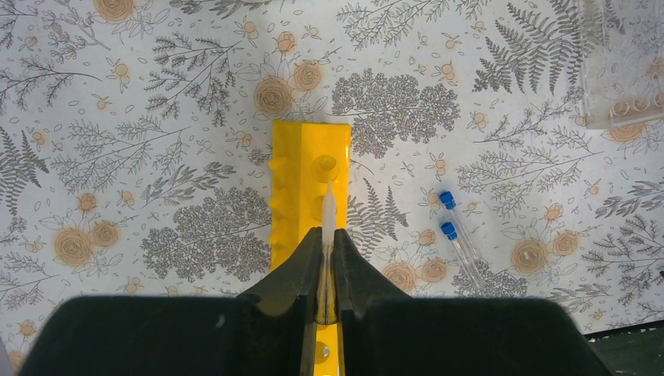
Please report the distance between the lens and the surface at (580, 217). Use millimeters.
363 millimeters
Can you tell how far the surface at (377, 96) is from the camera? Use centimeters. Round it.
34 centimeters
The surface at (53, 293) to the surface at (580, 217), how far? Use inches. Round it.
23 inches
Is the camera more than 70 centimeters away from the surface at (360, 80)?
No
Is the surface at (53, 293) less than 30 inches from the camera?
Yes
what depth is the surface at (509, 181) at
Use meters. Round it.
0.36 meters
